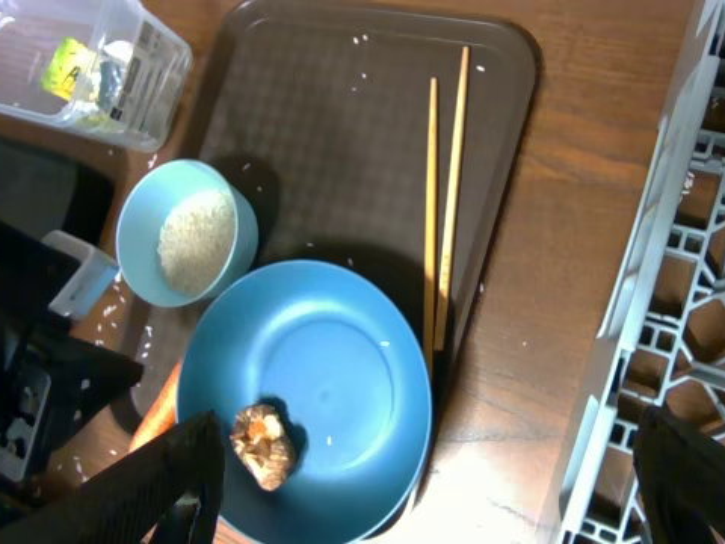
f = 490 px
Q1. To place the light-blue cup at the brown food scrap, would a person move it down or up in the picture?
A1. down

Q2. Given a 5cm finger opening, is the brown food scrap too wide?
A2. no

